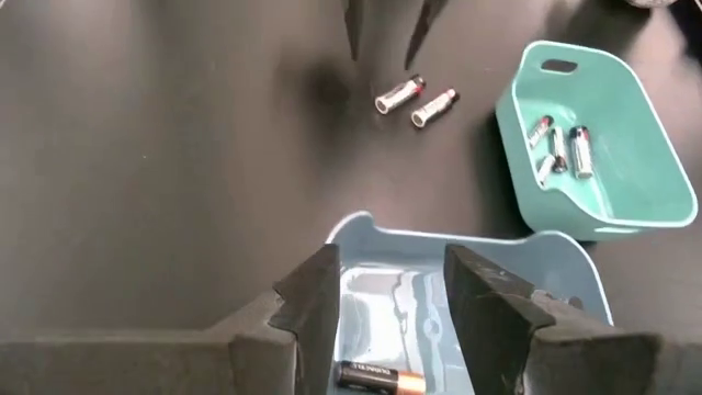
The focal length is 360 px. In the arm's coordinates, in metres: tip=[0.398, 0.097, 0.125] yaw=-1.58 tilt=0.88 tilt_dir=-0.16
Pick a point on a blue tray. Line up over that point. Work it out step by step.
Blue tray: pixel (396, 334)
Where the gripper would land: (335, 327)
Error right in the image ~ 0.036 m
Error up in the image ~ -0.004 m
Image right, in the arm's axes = (cos(yaw), sin(yaw)) = (cos(-1.58), sin(-1.58)) = (-0.009, -1.000)
Image up, in the arm's axes = (-sin(yaw), cos(yaw)) = (1.000, -0.009)
Move = error right * image right + error up * image up = 0.036 * (-0.009, -1.000) + (-0.004) * (1.000, -0.009) = (-0.004, -0.036) m
Target = tip + move = (0.398, 0.097) + (-0.004, -0.036) = (0.394, 0.061) m
Distance to move = sqrt((-0.004)**2 + (-0.036)**2) = 0.036 m
Lined up before the move (within 0.02 m)? 0.036 >= 0.02, so no
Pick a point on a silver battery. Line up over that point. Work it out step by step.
Silver battery: pixel (440, 104)
Where the gripper would land: (335, 327)
Error right in the image ~ 0.083 m
Error up in the image ~ 0.182 m
Image right, in the arm's axes = (cos(yaw), sin(yaw)) = (cos(-1.58), sin(-1.58)) = (-0.009, -1.000)
Image up, in the arm's axes = (-sin(yaw), cos(yaw)) = (1.000, -0.009)
Move = error right * image right + error up * image up = 0.083 * (-0.009, -1.000) + 0.182 * (1.000, -0.009) = (0.181, -0.085) m
Target = tip + move = (0.398, 0.097) + (0.181, -0.085) = (0.579, 0.012) m
Distance to move = sqrt(0.181**2 + (-0.085)**2) = 0.200 m
Lined up before the move (within 0.02 m)? 0.200 >= 0.02, so no
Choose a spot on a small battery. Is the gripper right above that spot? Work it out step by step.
Small battery: pixel (410, 88)
Where the gripper would land: (335, 327)
Error right in the image ~ 0.058 m
Error up in the image ~ 0.199 m
Image right, in the arm's axes = (cos(yaw), sin(yaw)) = (cos(-1.58), sin(-1.58)) = (-0.009, -1.000)
Image up, in the arm's axes = (-sin(yaw), cos(yaw)) = (1.000, -0.009)
Move = error right * image right + error up * image up = 0.058 * (-0.009, -1.000) + 0.199 * (1.000, -0.009) = (0.198, -0.060) m
Target = tip + move = (0.398, 0.097) + (0.198, -0.060) = (0.596, 0.037) m
Distance to move = sqrt(0.198**2 + (-0.060)**2) = 0.207 m
Lined up (within 0.02 m)? 0.207 >= 0.02, so no
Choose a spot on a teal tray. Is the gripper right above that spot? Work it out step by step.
Teal tray: pixel (637, 198)
Where the gripper would land: (335, 327)
Error right in the image ~ 0.217 m
Error up in the image ~ 0.090 m
Image right, in the arm's axes = (cos(yaw), sin(yaw)) = (cos(-1.58), sin(-1.58)) = (-0.009, -1.000)
Image up, in the arm's axes = (-sin(yaw), cos(yaw)) = (1.000, -0.009)
Move = error right * image right + error up * image up = 0.217 * (-0.009, -1.000) + 0.090 * (1.000, -0.009) = (0.088, -0.218) m
Target = tip + move = (0.398, 0.097) + (0.088, -0.218) = (0.486, -0.121) m
Distance to move = sqrt(0.088**2 + (-0.218)**2) = 0.235 m
Lined up (within 0.02 m)? 0.235 >= 0.02, so no
